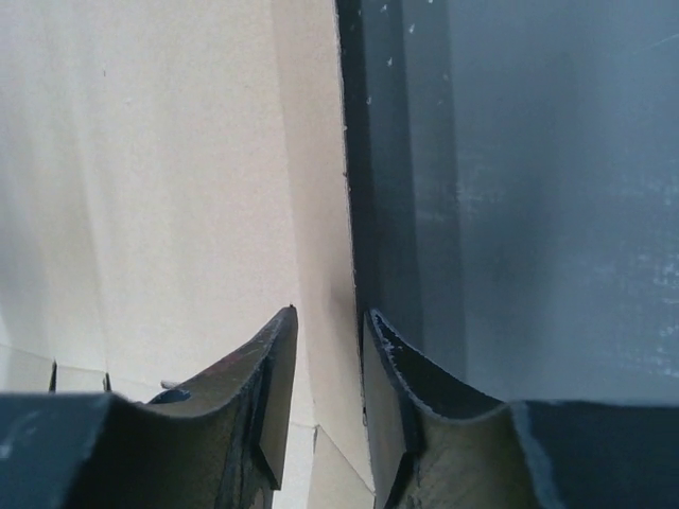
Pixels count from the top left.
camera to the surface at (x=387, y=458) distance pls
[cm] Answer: 7.0 centimeters.
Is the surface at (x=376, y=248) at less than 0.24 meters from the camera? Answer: Yes.
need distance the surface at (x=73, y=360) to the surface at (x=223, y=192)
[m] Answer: 0.213 meters.
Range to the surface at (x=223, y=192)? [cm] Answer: 20.6 centimeters.
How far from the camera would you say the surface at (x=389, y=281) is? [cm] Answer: 16.8 centimeters.
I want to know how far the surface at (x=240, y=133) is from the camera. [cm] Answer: 19.5 centimeters.
